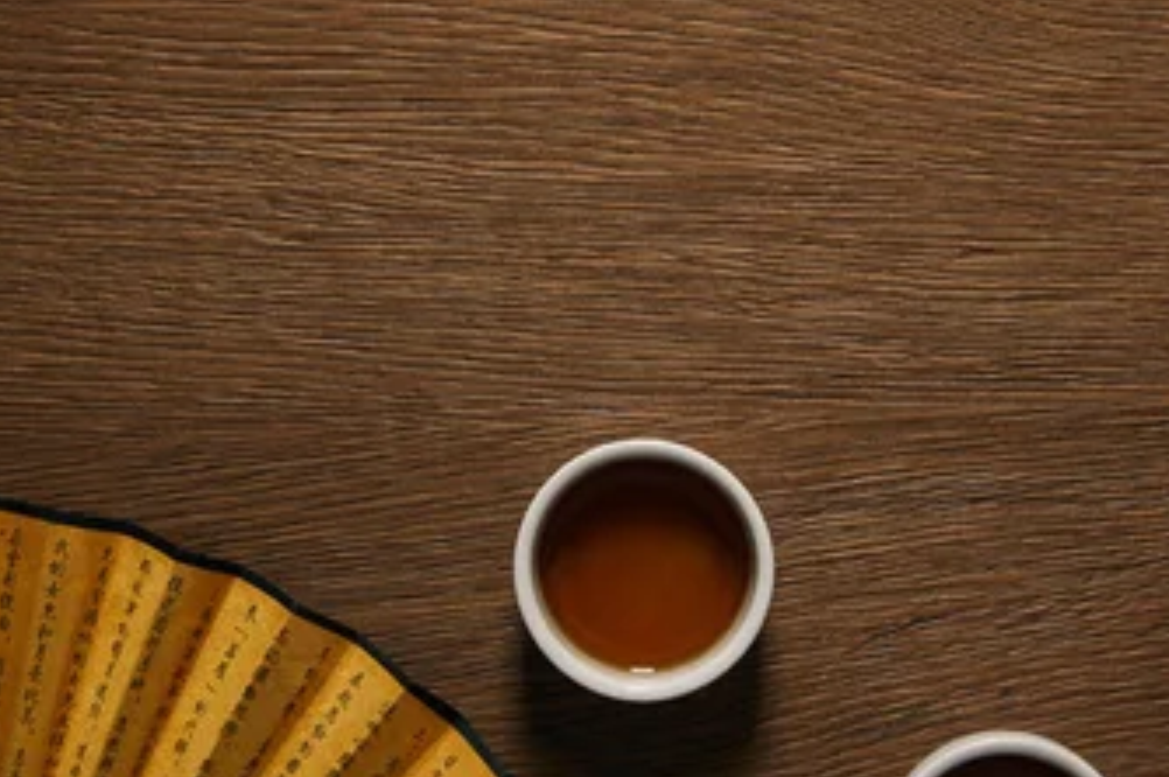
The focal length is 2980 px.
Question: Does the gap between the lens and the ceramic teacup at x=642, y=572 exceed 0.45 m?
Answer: Yes.

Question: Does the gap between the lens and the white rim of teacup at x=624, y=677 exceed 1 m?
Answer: No.

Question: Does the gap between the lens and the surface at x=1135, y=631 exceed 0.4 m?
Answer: Yes.

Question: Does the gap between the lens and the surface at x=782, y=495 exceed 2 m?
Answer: No.

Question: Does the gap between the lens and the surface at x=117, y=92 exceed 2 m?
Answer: No.

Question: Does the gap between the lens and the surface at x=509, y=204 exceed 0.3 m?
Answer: Yes.

